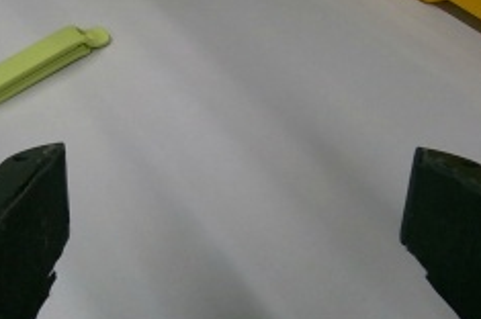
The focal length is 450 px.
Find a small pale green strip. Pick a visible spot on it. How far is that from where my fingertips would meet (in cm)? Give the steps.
Where the fingertips would meet: at (227, 160), depth ≈ 11.2 cm
Small pale green strip: at (72, 41), depth ≈ 20.9 cm
Forward = object depth - fingertip depth = 20.9 - 11.2 = 9.7 cm
Right of the fingertips ≈ -6.5 cm
Down from the fingertips ≈ -5.0 cm
Distance = √(forward² + right² + down²) = √(9.7² + (-6.5)² + (-5.0)²) = 12.7 cm
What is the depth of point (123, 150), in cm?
18.6
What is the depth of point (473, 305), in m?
0.077
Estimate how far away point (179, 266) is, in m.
0.158
